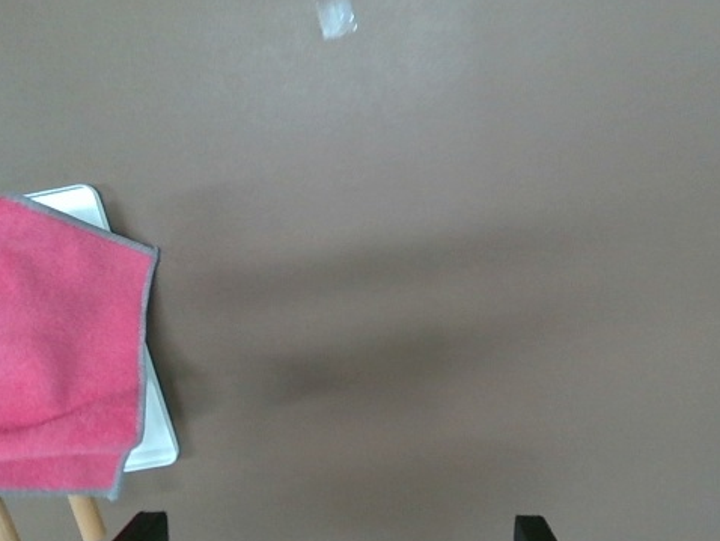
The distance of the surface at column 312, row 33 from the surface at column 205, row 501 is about 39 cm.
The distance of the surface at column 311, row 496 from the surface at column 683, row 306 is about 35 cm.
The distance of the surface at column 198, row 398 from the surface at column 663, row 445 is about 40 cm.
